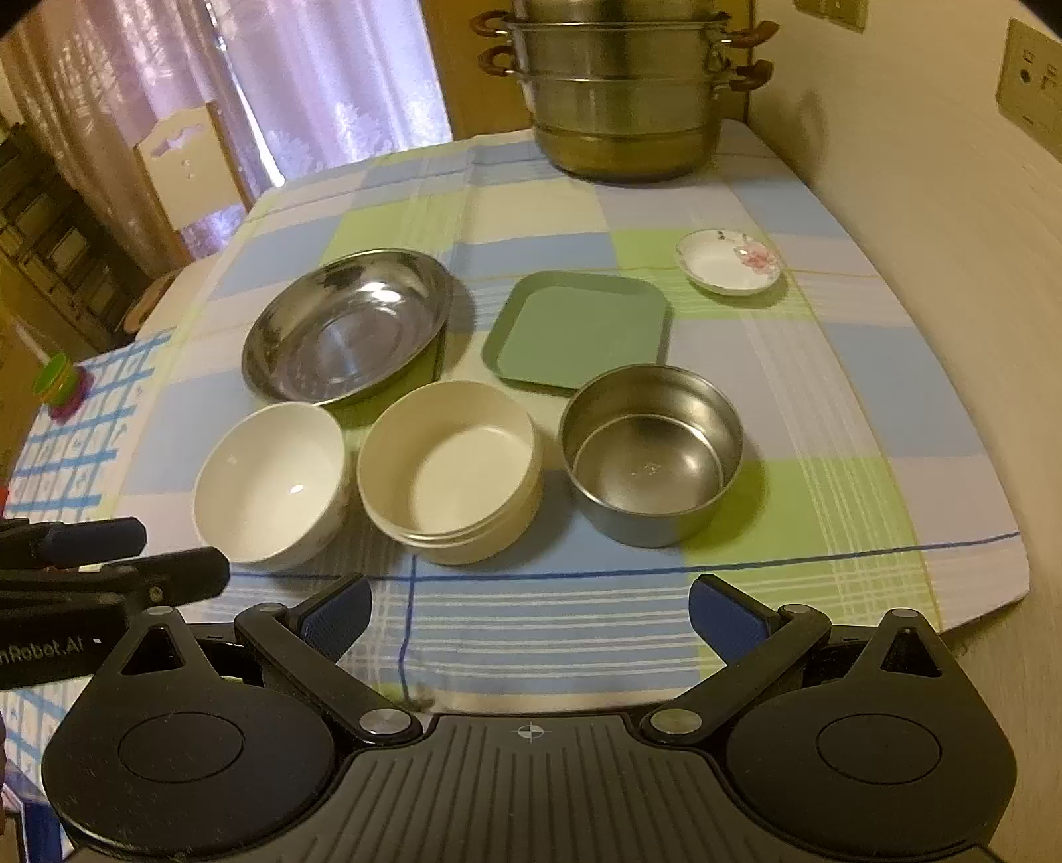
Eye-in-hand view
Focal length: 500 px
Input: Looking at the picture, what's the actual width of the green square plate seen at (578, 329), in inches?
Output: About 5.9 in, judging by the image.
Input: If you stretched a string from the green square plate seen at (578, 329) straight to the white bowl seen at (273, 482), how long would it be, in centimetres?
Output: I get 27.9 cm.
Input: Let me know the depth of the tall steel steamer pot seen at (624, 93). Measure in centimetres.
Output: The depth is 44.0 cm.
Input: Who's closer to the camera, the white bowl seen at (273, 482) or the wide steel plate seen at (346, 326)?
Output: The white bowl sits closer.
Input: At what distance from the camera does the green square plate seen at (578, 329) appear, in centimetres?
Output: Close to 41.6 cm.
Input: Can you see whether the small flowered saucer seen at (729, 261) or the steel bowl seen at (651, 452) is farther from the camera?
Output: The small flowered saucer sits farther back.
